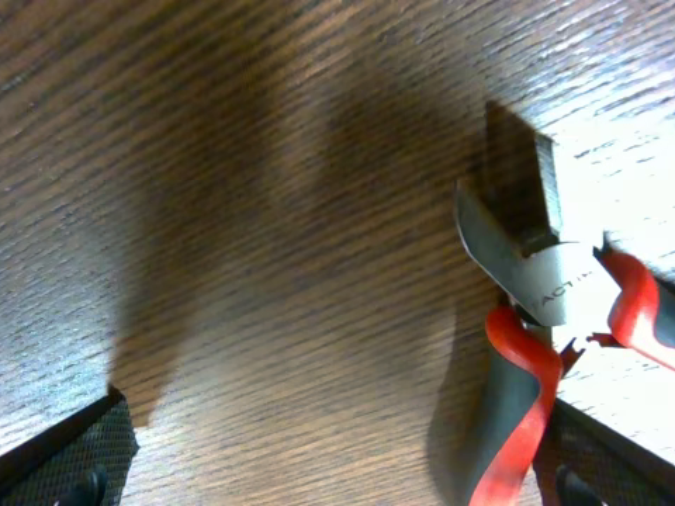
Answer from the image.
Compare the depth of the surface at (125, 472) and the surface at (622, 142). Which is farther? Answer in a sentence.
Ranking the surface at (125, 472) and the surface at (622, 142) by depth, the farther comes out as the surface at (125, 472).
What is the depth value of the surface at (300, 479) in mm? Answer in a sentence.
The camera is separated from the surface at (300, 479) by 109 millimeters.
Quick one: depth of the surface at (499, 311) in mm? Answer in a sentence.
The image puts the surface at (499, 311) at a depth of 76 millimeters.
For this image, determine the depth of the surface at (197, 329). In mm, please. Answer in a sentence.
The surface at (197, 329) appears at a camera distance of 83 millimeters.
